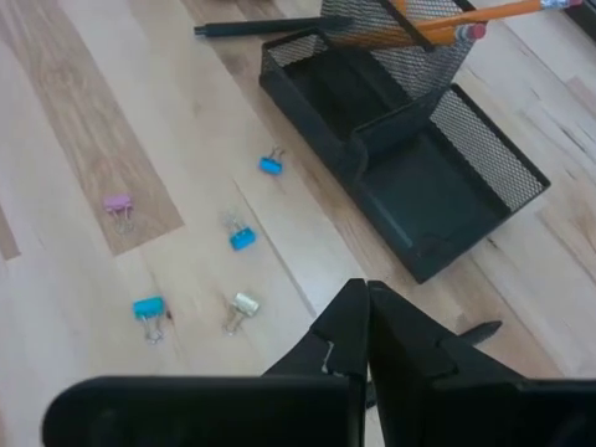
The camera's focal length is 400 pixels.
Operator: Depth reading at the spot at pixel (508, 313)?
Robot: 10.7 inches
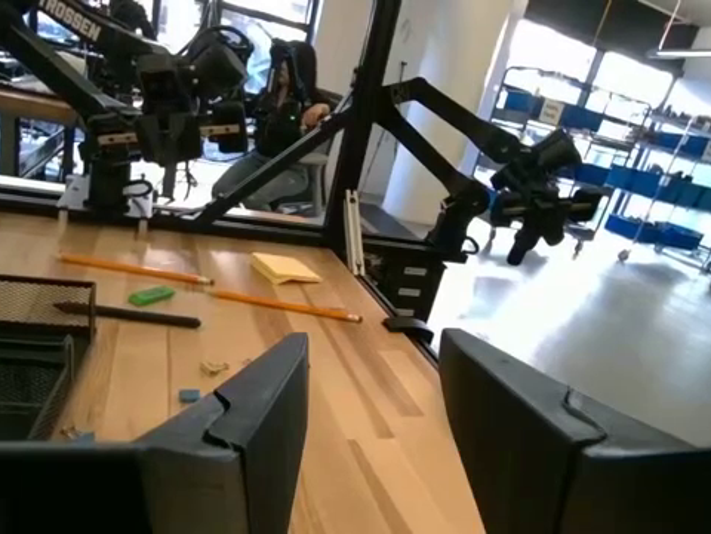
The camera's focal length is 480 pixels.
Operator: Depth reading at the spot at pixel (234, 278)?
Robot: 24.4 inches
